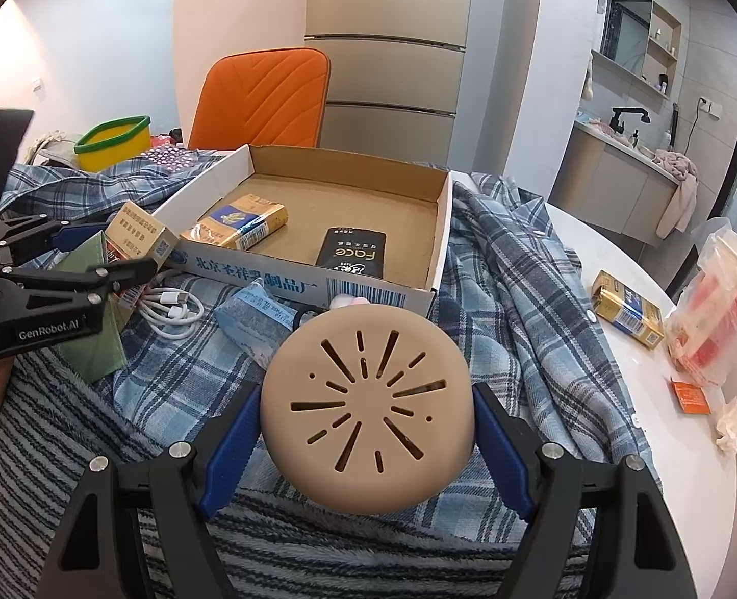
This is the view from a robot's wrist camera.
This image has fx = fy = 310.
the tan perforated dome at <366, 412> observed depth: 4.0 inches
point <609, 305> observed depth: 8.8 inches
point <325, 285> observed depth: 7.6 inches
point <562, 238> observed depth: 13.1 inches
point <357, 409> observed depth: 4.1 inches
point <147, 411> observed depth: 5.4 inches
